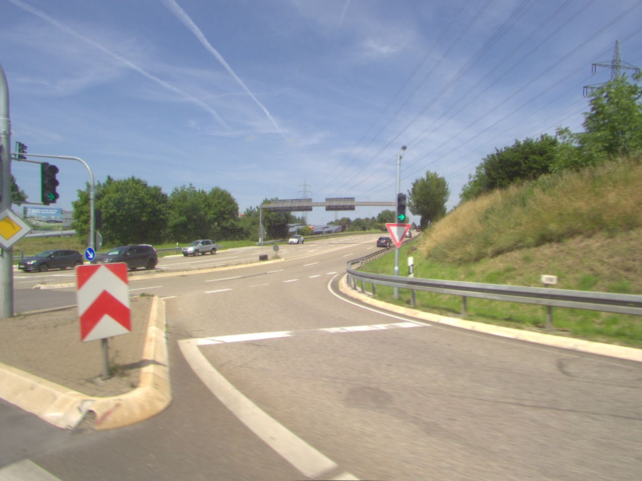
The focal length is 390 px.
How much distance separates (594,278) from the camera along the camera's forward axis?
30.3ft

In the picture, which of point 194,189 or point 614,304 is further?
point 194,189

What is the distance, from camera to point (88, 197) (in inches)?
2102

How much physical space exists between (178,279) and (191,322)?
1233 centimetres

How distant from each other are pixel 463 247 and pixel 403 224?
628 cm

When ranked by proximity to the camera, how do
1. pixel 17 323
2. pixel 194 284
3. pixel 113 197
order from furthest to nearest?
pixel 113 197 > pixel 194 284 > pixel 17 323

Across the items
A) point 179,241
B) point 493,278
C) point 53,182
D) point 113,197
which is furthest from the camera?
point 179,241

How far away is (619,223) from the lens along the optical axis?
1040 centimetres

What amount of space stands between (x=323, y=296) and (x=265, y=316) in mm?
5289

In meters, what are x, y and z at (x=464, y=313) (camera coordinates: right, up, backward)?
(3.26, -1.58, -8.78)

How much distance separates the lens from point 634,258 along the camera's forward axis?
360 inches

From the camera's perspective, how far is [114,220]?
51792 mm

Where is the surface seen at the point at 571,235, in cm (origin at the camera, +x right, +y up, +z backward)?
(749, 15, -1147)

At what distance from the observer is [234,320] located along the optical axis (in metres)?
8.86

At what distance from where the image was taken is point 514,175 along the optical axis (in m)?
25.8

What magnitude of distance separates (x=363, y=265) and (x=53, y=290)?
21.4 m

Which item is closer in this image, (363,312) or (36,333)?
(36,333)

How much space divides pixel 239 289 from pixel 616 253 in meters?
12.7

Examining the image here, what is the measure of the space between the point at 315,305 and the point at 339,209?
176ft

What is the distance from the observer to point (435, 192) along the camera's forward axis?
3595 cm

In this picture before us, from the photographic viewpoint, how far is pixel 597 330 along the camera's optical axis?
23.1 ft

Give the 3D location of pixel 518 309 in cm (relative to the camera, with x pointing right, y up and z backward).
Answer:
(500, -168, -976)

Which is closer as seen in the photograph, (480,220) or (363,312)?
(363,312)
